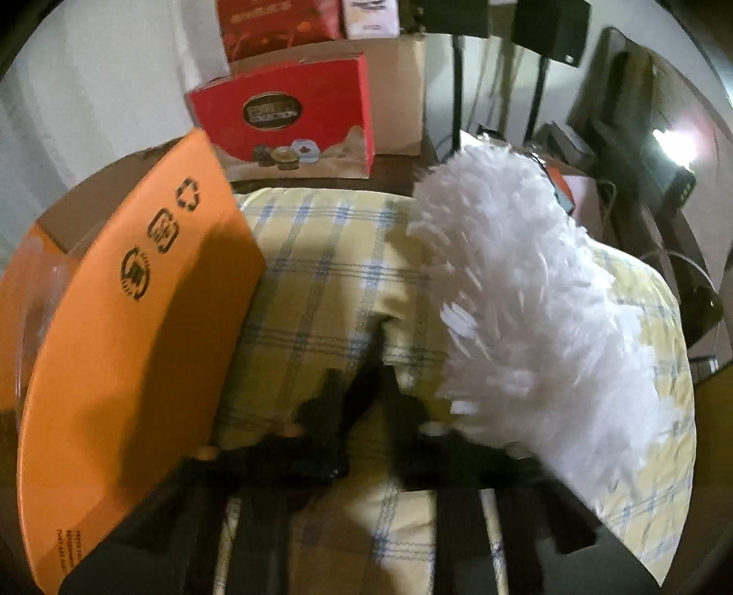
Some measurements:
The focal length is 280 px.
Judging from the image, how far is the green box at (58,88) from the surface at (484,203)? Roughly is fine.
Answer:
No green box visible.
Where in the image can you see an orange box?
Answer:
(138,321)
